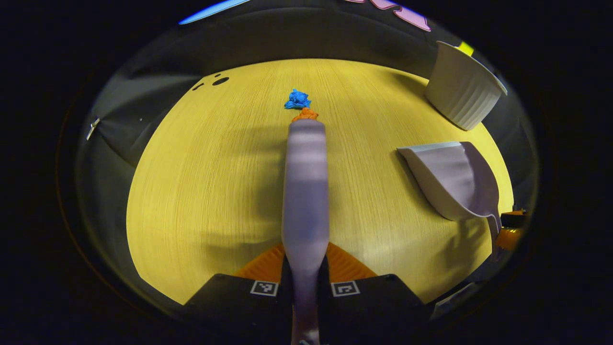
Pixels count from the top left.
Q1. What depth does the camera see the spot at x=220, y=124 at?
1. 140 mm
2. 220 mm
A1. 2. 220 mm

Q2. How far is the spot at x=388, y=129 from where the picture was taken?
1. 429 mm
2. 102 mm
3. 210 mm
4. 879 mm
A2. 3. 210 mm

Q3. The spot at x=360, y=163 and the spot at x=379, y=250: which one is nearer to the camera?
1. the spot at x=360, y=163
2. the spot at x=379, y=250
A3. 2. the spot at x=379, y=250

Q4. Who is nearer to the camera, the spot at x=339, y=125 or the spot at x=235, y=214?
1. the spot at x=235, y=214
2. the spot at x=339, y=125
A4. 1. the spot at x=235, y=214

Q5. From where this photo was taken, how far away is the spot at x=227, y=176?
1. 176 mm
2. 264 mm
A5. 1. 176 mm

Q6. Now find how far the spot at x=235, y=214 is from the spot at x=227, y=176.
1. 119 mm
2. 56 mm
A6. 2. 56 mm

